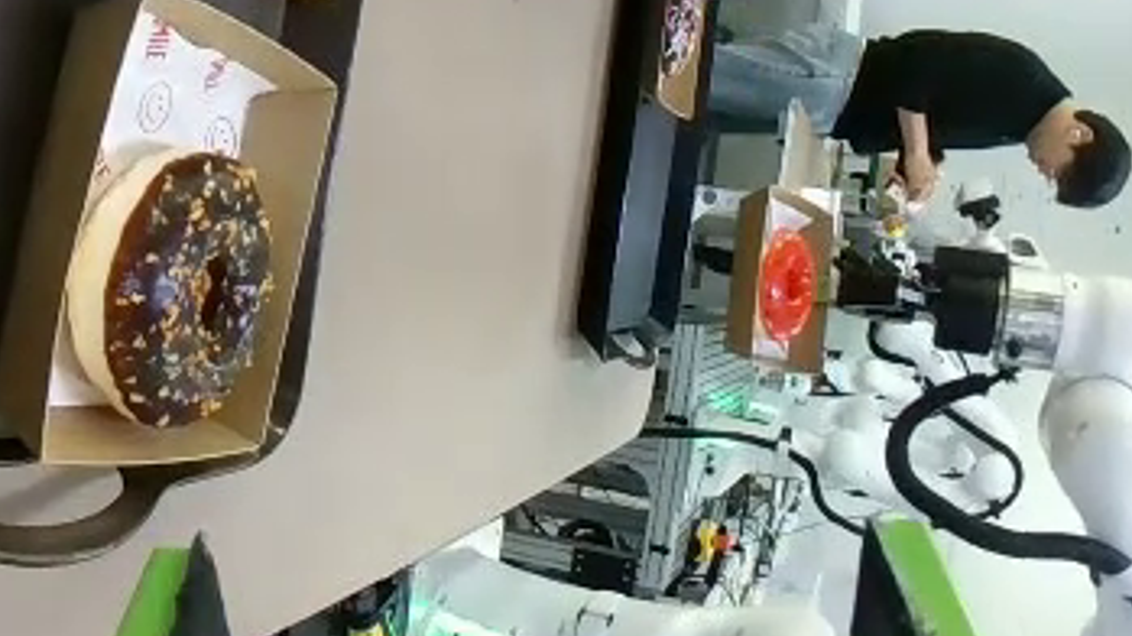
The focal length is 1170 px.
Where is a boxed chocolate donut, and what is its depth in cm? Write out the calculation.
Pixel: (163, 79)
Edge pixels: (118, 466), (211, 11)
Size in pixels = sqrt((211 - 118)^2 + (466 - 11)^2) = 464 px
Real size: about 15.2 cm
Distance = focal length * real size / size in pixels = 1170 * 15.2 / 464 = 38.3 cm
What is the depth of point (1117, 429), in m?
0.880
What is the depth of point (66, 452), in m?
0.331
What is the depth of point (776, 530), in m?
3.024
